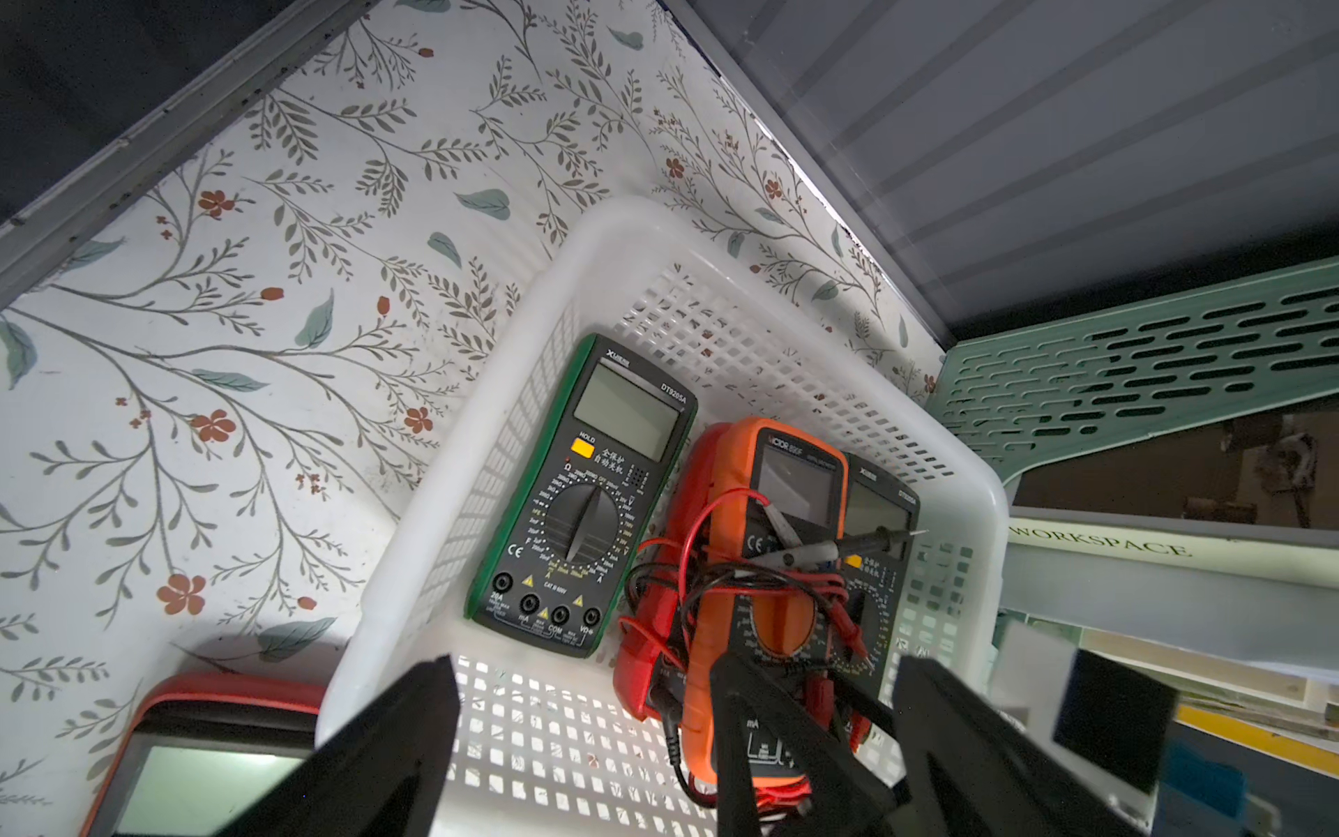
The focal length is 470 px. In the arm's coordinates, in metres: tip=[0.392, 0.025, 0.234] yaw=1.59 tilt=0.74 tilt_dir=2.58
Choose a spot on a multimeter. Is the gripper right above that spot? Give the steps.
Multimeter: pixel (546, 585)
Where the gripper would land: (519, 555)
Error right in the picture ~ 0.016 m
Error up in the picture ~ -0.016 m
Picture right, in the arm's axes = (cos(yaw), sin(yaw)) = (cos(1.59), sin(1.59)) = (-0.019, 1.000)
Picture up, in the arm's axes = (-sin(yaw), cos(yaw)) = (-1.000, -0.019)
Move = error right * picture right + error up * picture up = 0.016 * (-0.019, 1.000) + (-0.016) * (-1.000, -0.019) = (0.016, 0.016) m
Goal = tip + move = (0.392, 0.025) + (0.016, 0.016) = (0.408, 0.041) m
Distance to move = sqrt(0.016**2 + 0.016**2) = 0.023 m
Lined up (within 0.02 m)? 0.023 >= 0.02, so no
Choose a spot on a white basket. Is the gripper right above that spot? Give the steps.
White basket: pixel (555, 757)
Where the gripper would land: (519, 555)
Error right in the picture ~ 0.012 m
Error up in the picture ~ -0.081 m
Picture right, in the arm's axes = (cos(yaw), sin(yaw)) = (cos(1.59), sin(1.59)) = (-0.019, 1.000)
Picture up, in the arm's axes = (-sin(yaw), cos(yaw)) = (-1.000, -0.019)
Move = error right * picture right + error up * picture up = 0.012 * (-0.019, 1.000) + (-0.081) * (-1.000, -0.019) = (0.081, 0.014) m
Goal = tip + move = (0.392, 0.025) + (0.081, 0.014) = (0.473, 0.039) m
Distance to move = sqrt(0.081**2 + 0.014**2) = 0.082 m
Lined up (within 0.02 m)? 0.082 >= 0.02, so no
